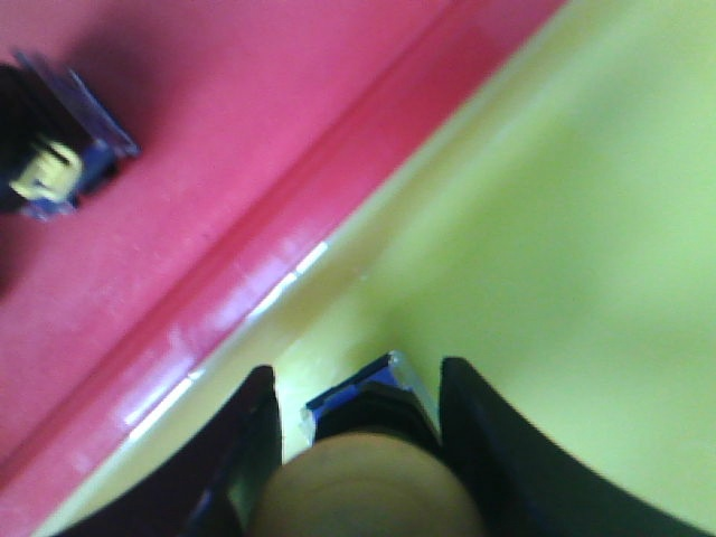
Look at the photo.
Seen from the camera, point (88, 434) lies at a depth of 0.141m.
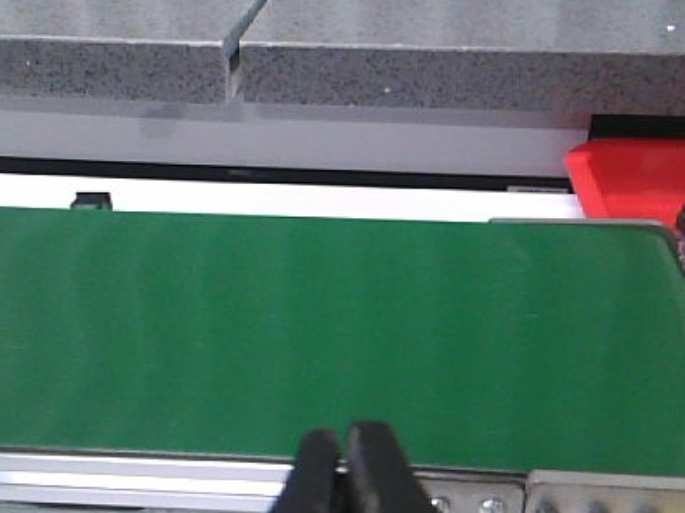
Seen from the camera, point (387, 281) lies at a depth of 0.332m.
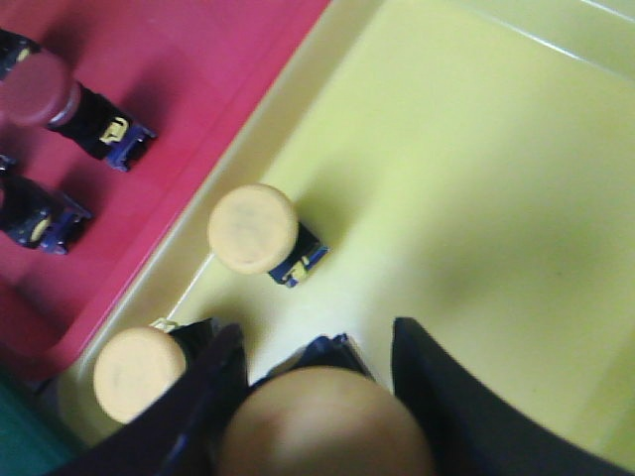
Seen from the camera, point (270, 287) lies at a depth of 0.272m.
